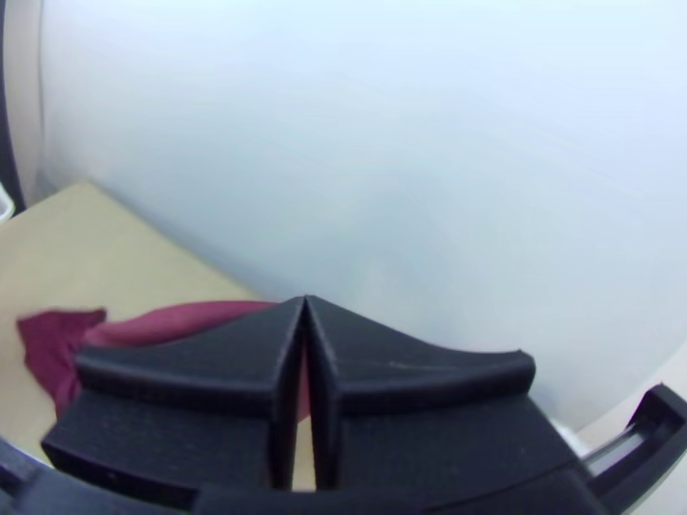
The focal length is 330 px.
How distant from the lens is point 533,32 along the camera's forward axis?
280 millimetres

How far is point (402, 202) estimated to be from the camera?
464 mm

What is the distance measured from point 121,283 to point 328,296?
39.1 cm

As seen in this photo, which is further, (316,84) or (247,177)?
(247,177)

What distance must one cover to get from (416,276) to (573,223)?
266mm

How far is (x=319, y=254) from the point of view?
56.1cm

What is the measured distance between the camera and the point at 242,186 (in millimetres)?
535

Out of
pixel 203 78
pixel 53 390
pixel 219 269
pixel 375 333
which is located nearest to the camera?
pixel 375 333

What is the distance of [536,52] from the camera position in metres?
0.29

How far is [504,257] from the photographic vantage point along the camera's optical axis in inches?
18.00

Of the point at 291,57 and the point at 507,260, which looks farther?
the point at 507,260

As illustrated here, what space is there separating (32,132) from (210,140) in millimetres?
922

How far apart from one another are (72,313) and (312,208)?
0.45 m

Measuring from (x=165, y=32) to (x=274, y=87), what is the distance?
0.25 metres

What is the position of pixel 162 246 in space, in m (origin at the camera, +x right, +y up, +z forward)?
(-0.371, 0.015, 0.604)

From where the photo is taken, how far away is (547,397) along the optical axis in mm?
585

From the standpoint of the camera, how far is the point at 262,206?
545mm

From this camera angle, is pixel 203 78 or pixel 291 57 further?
pixel 203 78

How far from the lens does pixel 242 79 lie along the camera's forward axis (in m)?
0.43

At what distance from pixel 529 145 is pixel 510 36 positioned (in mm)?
142

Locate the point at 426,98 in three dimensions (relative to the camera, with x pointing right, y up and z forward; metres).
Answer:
(0.111, 0.198, 0.374)

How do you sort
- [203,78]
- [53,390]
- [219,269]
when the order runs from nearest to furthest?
[53,390], [203,78], [219,269]

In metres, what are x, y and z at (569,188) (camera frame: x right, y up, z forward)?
(0.316, 0.083, 0.369)
